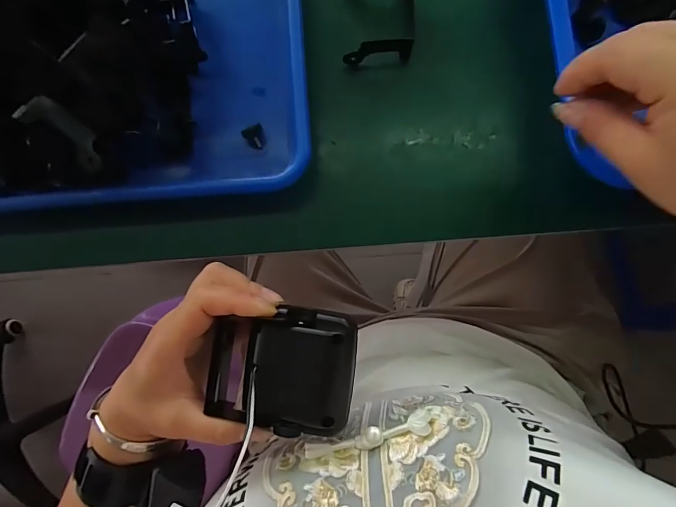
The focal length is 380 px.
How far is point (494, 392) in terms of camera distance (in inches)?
11.01

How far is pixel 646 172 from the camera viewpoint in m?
0.177

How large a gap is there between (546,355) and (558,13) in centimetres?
32.1

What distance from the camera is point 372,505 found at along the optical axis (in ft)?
0.648

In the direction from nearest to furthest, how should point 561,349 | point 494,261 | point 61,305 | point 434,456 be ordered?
point 434,456 → point 561,349 → point 494,261 → point 61,305

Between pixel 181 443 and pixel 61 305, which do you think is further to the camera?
pixel 61 305

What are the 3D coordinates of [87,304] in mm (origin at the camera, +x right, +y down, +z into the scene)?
(-747, 152, 1146)

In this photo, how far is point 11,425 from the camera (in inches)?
39.91

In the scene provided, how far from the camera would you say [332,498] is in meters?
0.204

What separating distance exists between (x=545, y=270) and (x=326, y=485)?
1.236ft

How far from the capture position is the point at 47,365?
111.0 centimetres

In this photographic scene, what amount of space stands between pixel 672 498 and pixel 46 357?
1.383 metres

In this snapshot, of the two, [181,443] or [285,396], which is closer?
[285,396]

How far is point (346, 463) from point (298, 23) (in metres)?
0.304

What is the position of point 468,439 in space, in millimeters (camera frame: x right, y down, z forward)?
(69, 99, 204)

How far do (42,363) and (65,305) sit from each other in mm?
172

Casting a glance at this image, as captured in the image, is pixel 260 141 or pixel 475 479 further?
pixel 260 141

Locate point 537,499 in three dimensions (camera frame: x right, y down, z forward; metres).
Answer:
(0.091, 0.112, 0.175)

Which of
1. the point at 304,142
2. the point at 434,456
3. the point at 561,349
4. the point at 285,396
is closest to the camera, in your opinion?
the point at 434,456

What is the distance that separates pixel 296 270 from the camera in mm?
526

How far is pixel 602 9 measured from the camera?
293mm

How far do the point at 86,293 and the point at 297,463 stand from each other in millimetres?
1166

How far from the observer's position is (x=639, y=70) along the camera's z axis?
0.167 m
